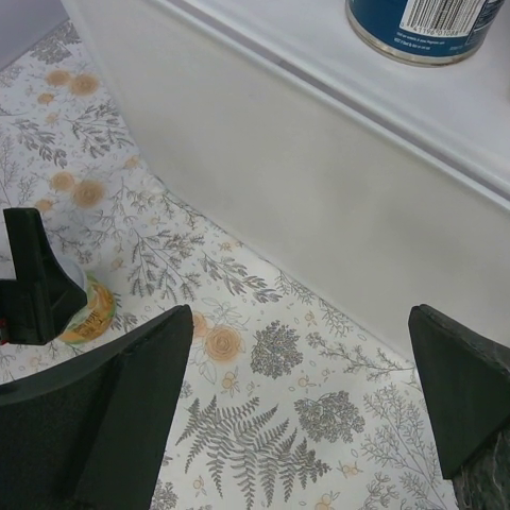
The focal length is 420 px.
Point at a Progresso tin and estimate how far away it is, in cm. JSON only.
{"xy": [423, 32], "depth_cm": 21.1}
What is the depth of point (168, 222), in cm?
51.3
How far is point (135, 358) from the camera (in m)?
0.100
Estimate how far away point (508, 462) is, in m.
0.078
